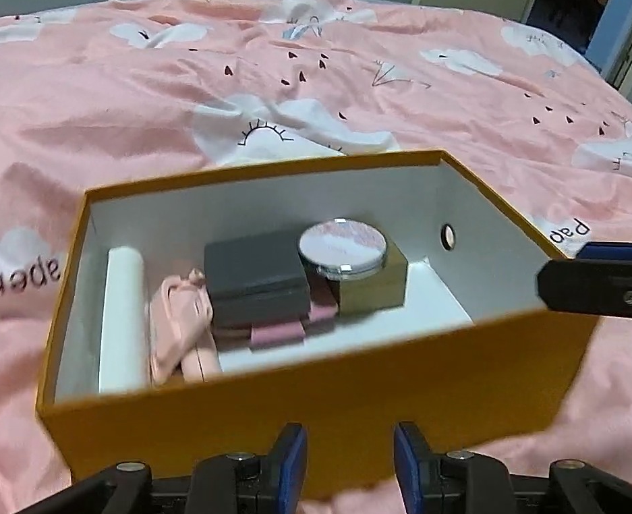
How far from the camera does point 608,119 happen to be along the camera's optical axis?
72.5cm

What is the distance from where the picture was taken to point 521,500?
0.264 feet

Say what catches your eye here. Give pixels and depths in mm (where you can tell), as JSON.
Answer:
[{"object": "open orange box", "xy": [327, 398], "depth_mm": 212}, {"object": "round compact mirror", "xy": [344, 248]}, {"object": "dark grey case", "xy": [256, 280], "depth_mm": 337}, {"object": "pink pouch", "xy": [179, 324], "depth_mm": 327}, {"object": "small gold box", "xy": [378, 290], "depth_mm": 373}, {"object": "pink case", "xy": [280, 334], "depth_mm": 349}]

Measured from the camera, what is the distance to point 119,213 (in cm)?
34.8

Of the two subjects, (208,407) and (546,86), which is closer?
(208,407)

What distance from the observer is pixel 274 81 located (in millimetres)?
517

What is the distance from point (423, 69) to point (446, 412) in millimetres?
647

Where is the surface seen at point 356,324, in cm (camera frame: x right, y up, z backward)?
(3.0, -5.1, -37.3)

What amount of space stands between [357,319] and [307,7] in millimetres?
677

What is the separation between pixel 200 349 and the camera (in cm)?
31.7

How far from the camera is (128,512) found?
73 millimetres

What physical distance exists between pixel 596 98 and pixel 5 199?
2.951 ft

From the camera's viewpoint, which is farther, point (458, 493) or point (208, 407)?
point (208, 407)

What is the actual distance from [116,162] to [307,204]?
0.168m

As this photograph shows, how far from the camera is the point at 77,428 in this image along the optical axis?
18.5cm

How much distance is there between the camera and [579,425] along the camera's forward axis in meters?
0.253

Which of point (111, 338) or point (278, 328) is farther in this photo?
point (278, 328)

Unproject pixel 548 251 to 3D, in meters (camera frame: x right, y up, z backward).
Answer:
(0.136, 0.006, -0.273)
